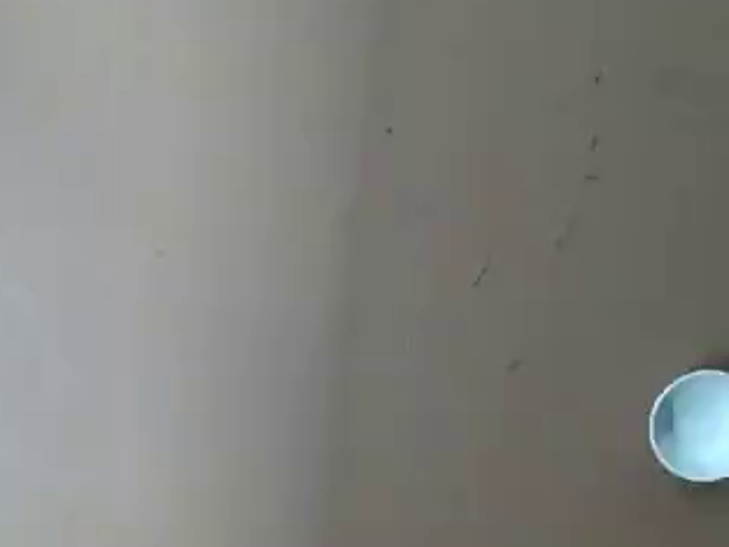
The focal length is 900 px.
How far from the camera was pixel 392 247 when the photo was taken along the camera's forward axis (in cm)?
54.3

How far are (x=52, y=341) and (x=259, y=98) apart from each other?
197mm

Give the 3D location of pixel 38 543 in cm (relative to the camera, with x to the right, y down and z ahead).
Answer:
(-21.4, 17.7, 57.2)

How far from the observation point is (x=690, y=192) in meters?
0.528

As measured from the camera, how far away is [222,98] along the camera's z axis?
1.786 ft

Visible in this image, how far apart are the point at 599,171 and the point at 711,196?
0.066 m

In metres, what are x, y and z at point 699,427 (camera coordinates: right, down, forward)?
(0.199, 0.092, 0.528)

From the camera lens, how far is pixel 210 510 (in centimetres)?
56.2

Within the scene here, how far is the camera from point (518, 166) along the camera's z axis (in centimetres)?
53.4

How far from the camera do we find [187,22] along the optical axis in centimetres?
54.3

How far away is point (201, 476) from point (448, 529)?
160 mm

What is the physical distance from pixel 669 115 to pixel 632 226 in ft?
0.215

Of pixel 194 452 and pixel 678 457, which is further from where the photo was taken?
pixel 194 452

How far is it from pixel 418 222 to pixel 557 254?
0.084 metres

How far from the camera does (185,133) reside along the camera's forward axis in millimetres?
547

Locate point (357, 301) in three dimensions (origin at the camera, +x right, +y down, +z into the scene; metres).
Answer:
(-0.004, 0.018, 0.547)

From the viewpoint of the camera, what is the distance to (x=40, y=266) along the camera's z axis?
56.0cm

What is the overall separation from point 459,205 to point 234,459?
8.25 inches

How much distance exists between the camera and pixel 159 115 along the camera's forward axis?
1.797ft
